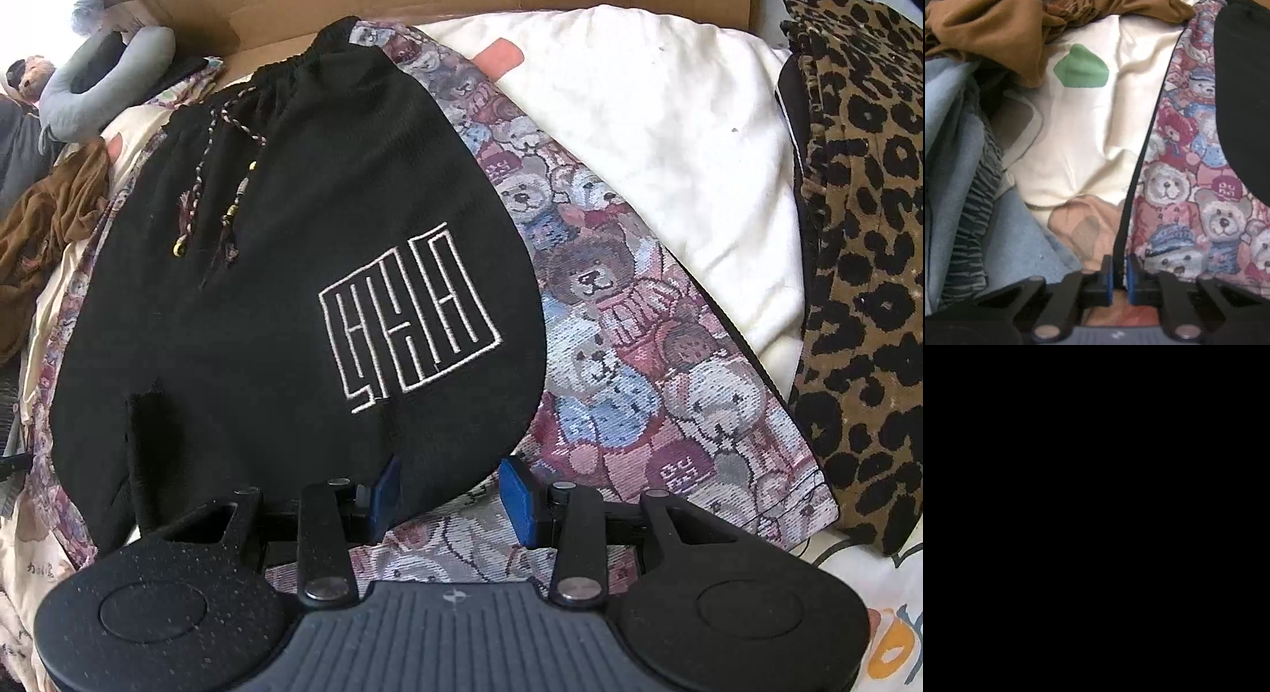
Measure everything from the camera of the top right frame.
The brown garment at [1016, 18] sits 14.8 centimeters from the camera.
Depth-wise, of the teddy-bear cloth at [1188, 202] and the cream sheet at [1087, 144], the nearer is the teddy-bear cloth.
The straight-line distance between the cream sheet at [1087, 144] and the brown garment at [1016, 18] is 12.1 centimeters.
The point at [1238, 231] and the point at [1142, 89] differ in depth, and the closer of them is the point at [1238, 231].
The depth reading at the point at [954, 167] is 13.5 centimeters.
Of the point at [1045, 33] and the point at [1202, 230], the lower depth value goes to the point at [1202, 230].
